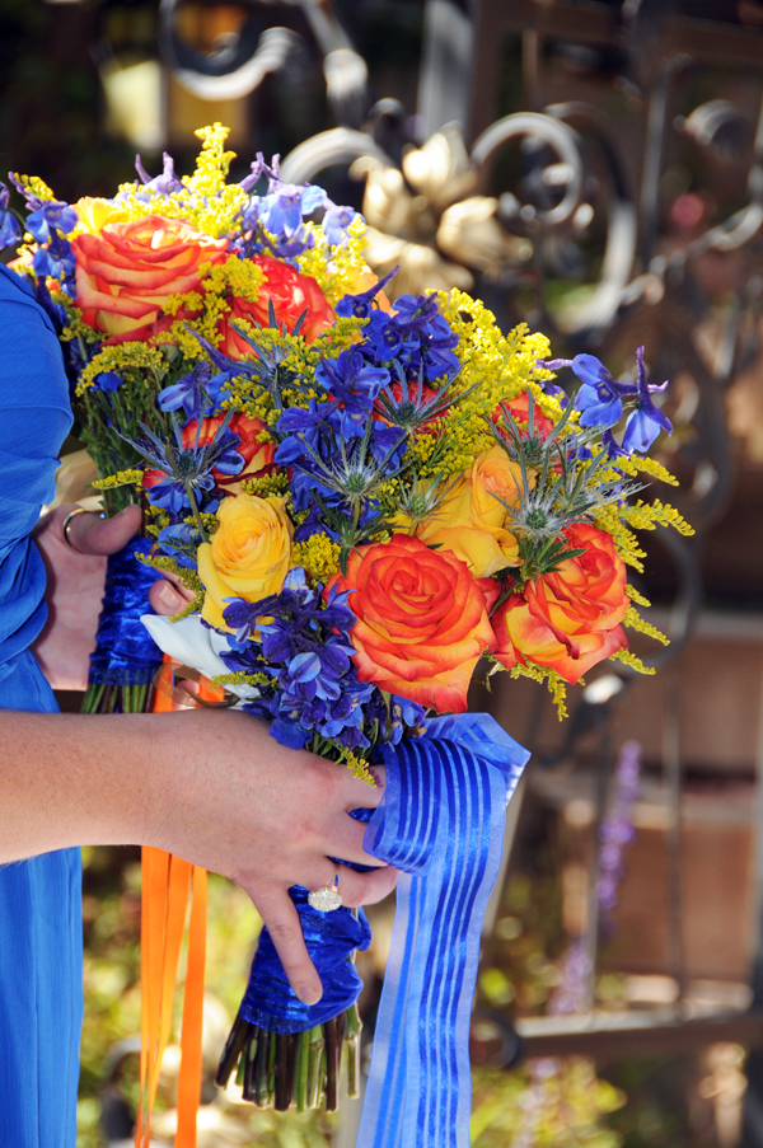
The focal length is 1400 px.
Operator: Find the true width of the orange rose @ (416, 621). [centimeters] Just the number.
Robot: 8.0
